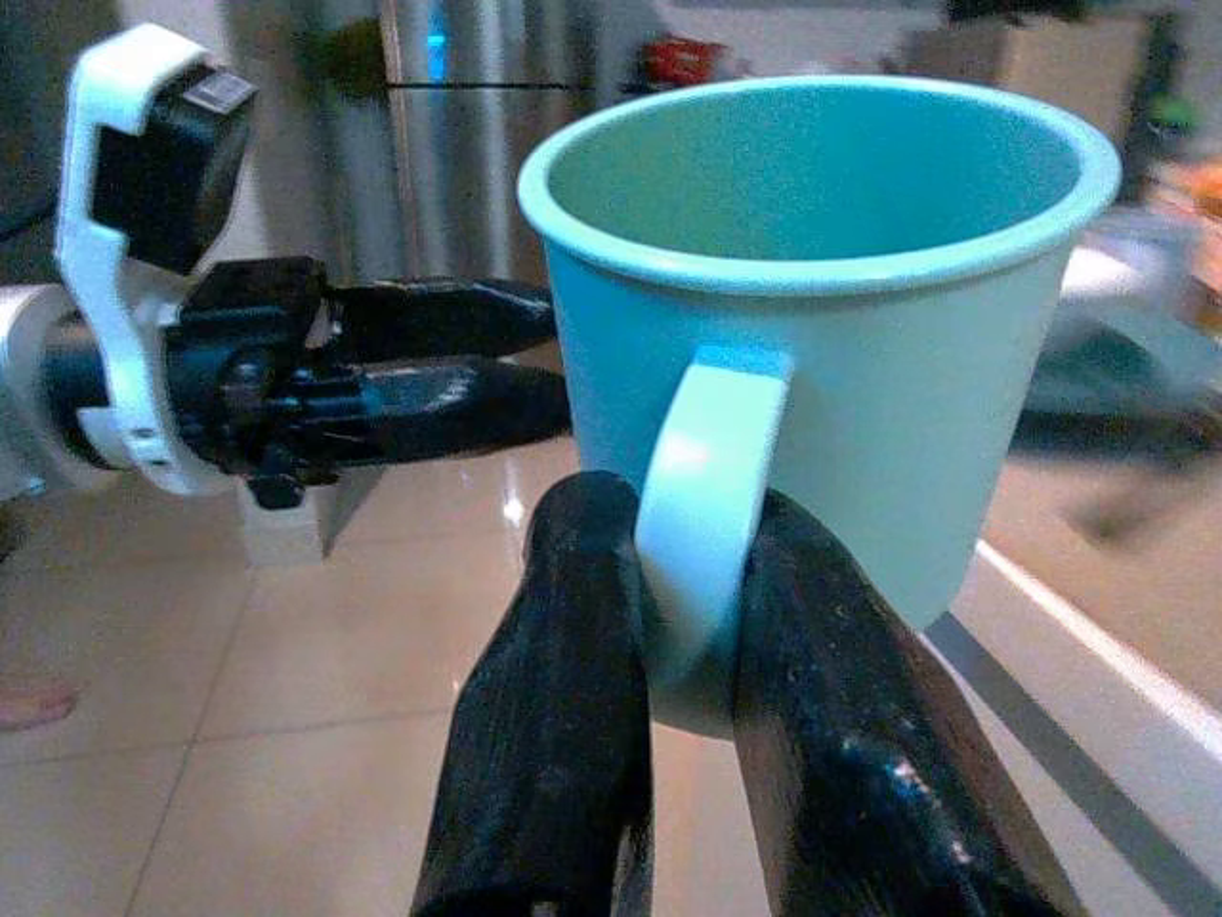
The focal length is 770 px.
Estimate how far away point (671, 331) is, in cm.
9.1
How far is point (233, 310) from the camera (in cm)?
20.1
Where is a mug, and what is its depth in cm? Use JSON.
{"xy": [808, 268], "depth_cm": 8.2}
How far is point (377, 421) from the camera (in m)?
0.19
